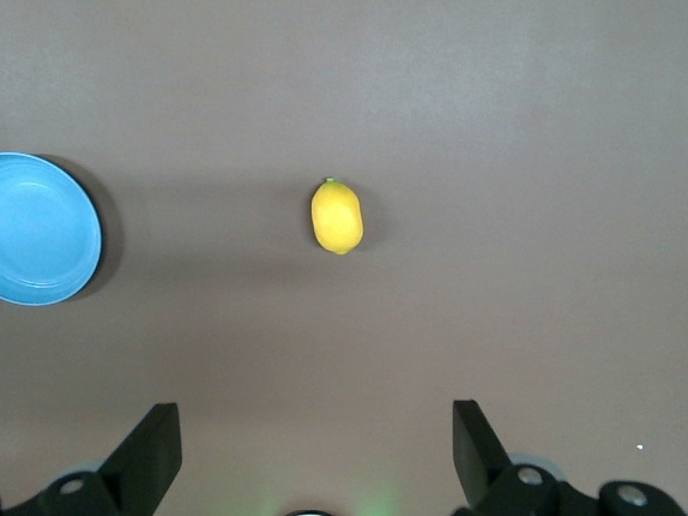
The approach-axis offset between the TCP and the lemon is 39 cm.
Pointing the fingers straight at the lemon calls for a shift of 0 cm right and 5 cm up.
